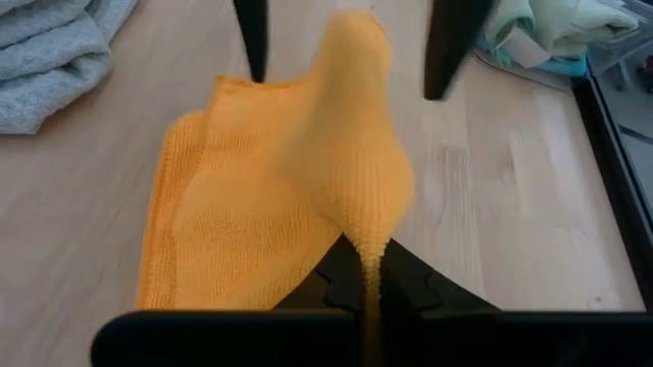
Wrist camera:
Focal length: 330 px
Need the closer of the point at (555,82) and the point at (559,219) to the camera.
The closer one is the point at (559,219).

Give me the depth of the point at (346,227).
Its depth is about 101 mm.

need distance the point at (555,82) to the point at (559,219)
Just about 185 mm.

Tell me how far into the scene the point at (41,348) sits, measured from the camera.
Looks like 141 mm.

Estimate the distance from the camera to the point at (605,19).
It's 307 mm away.

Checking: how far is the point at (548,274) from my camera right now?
The camera is 250 mm from the point at (548,274).

